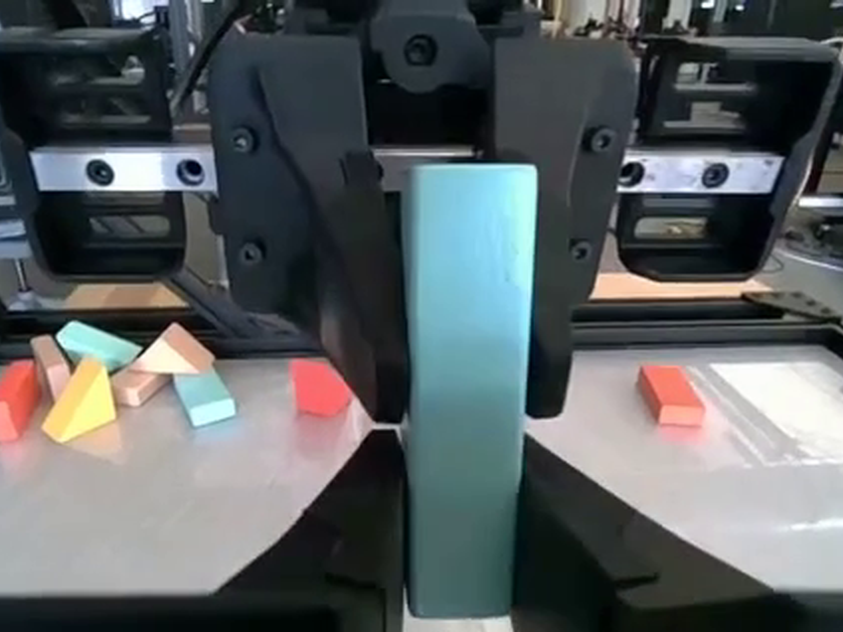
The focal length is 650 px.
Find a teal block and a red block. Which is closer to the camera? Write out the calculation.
Teal block: pixel (466, 199), depth ≈ 8.0 cm
Red block: pixel (325, 396), depth ≈ 46.1 cm
Depths: 8.0 < 46.1
Answer: teal block
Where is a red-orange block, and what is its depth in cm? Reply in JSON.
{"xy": [674, 400], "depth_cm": 45.7}
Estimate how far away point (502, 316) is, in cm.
8.2
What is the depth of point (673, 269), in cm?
17.2
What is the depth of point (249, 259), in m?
0.143
